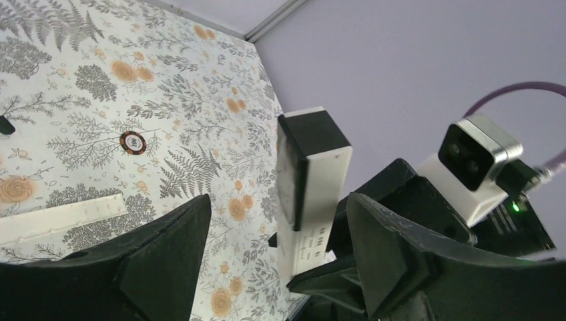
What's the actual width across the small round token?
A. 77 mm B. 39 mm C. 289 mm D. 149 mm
B
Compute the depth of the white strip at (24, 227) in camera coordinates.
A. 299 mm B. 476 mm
A
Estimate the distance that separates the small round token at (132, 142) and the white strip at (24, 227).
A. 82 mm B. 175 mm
B
